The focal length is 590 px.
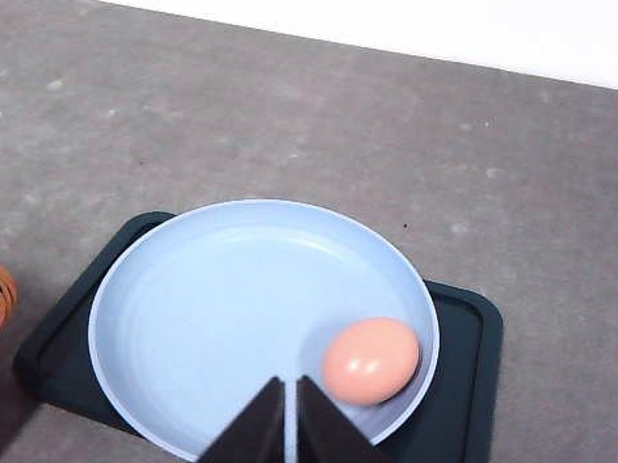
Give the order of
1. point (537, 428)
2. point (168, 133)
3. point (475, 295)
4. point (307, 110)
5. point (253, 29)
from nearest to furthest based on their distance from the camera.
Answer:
point (537, 428), point (475, 295), point (168, 133), point (307, 110), point (253, 29)

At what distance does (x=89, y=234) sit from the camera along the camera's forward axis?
429 millimetres

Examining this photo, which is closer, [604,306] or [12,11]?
[604,306]

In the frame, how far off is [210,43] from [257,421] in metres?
0.630

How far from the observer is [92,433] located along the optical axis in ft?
1.027

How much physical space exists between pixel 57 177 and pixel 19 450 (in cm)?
24.1

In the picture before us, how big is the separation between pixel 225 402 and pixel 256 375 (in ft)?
0.080

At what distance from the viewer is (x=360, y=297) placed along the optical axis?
38.0 cm

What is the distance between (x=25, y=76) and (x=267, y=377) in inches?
17.17

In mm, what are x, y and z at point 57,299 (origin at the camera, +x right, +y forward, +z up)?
(-164, 380, -44)

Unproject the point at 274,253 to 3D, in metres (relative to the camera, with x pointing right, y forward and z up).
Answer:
(-0.023, 0.403, -0.015)

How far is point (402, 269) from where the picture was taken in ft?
1.232

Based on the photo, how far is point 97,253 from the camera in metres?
0.414

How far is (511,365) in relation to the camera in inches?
14.33

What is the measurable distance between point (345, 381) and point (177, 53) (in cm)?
46.6

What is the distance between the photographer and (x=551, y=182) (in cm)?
50.6

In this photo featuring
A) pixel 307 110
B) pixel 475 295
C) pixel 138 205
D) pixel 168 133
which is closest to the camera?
pixel 475 295

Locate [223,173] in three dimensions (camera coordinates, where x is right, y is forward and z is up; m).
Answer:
(-0.071, 0.492, 0.048)

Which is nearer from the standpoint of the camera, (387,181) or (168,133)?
(387,181)

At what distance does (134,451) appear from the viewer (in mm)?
307

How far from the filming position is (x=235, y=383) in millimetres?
334

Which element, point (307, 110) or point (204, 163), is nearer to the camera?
point (204, 163)

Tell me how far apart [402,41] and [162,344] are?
0.466 metres
